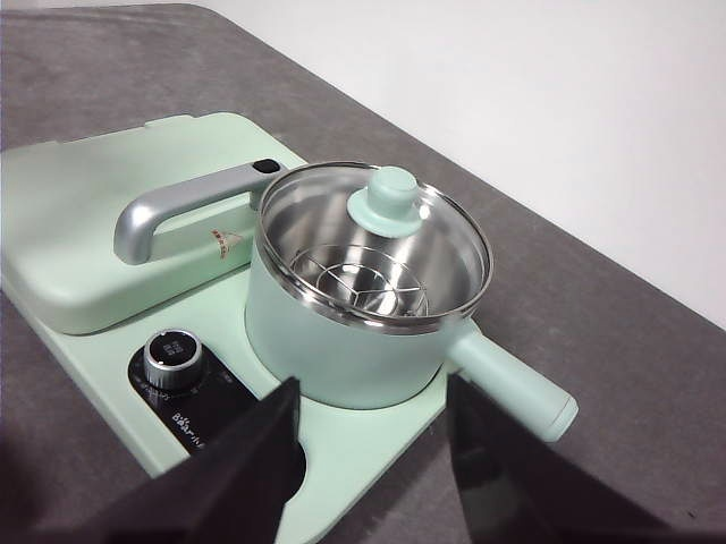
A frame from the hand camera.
1. How far ahead of the fingertips, along the approach axis, is the lid at column 371, row 246? Answer in metres.
Looks like 0.266 metres.
2. pointing line of jaws within 0.025 metres of the lid at column 371, row 246
(Y/N)
N
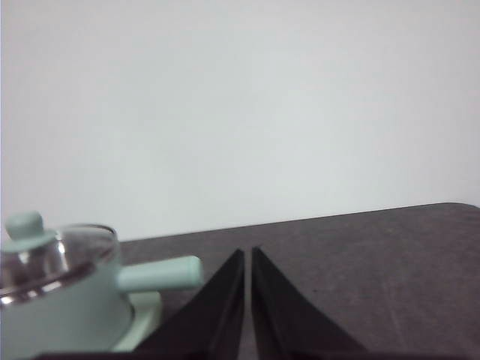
3. How far ahead of the fingertips, along the approach axis, is the lid at column 43, row 260? Answer in metres.
Looks like 0.184 metres.
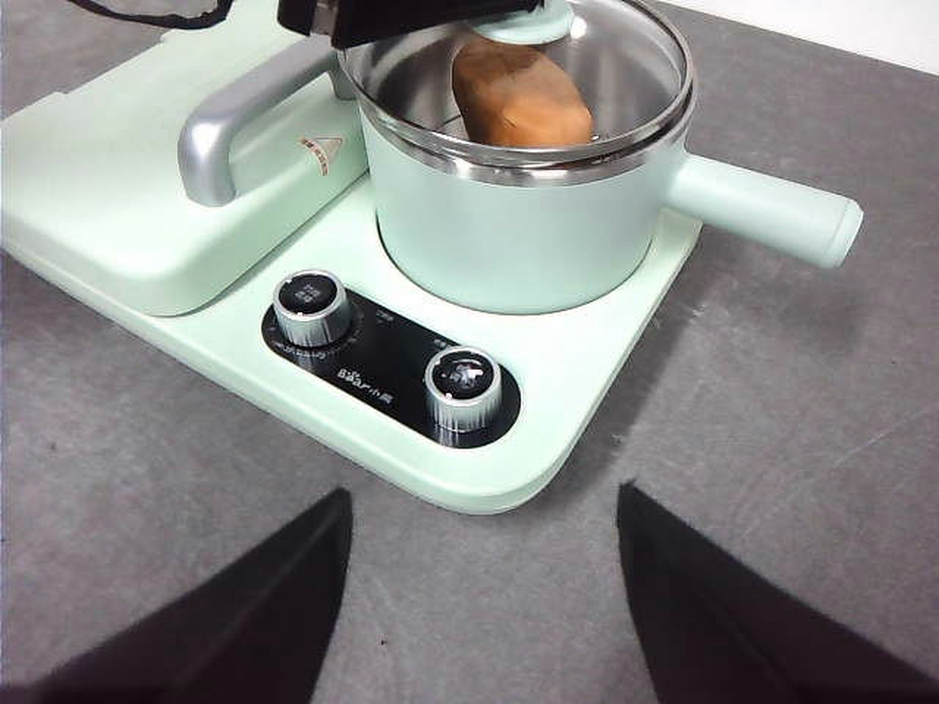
4. How far ahead of the fingertips, along the approach axis, is the lid at column 621, row 52? Answer in metres.
Looks like 0.268 metres.
